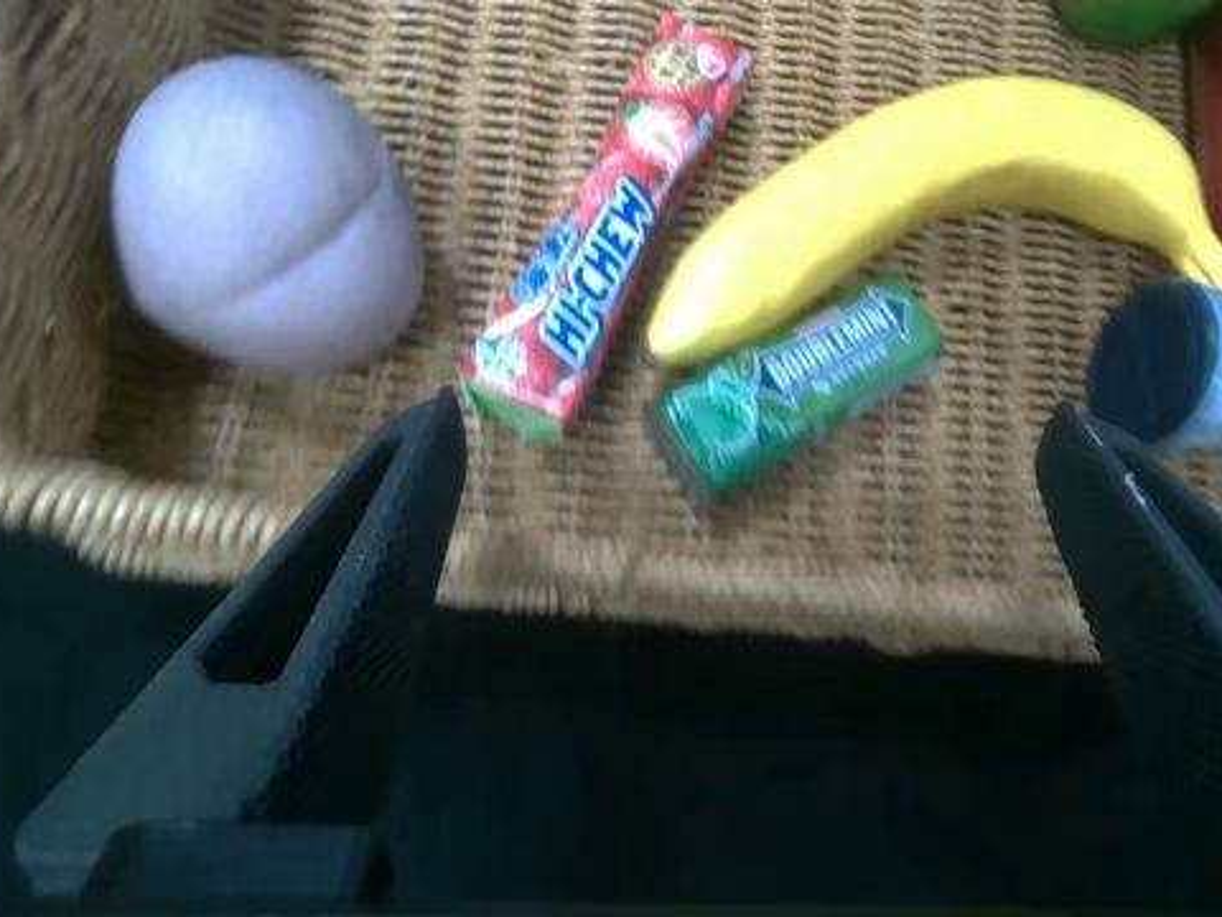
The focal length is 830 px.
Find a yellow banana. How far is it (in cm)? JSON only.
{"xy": [996, 141], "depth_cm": 22.7}
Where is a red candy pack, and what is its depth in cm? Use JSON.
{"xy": [533, 360], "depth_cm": 20.3}
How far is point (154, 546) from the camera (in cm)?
14.2
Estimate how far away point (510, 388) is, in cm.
20.1
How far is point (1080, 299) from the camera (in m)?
0.27
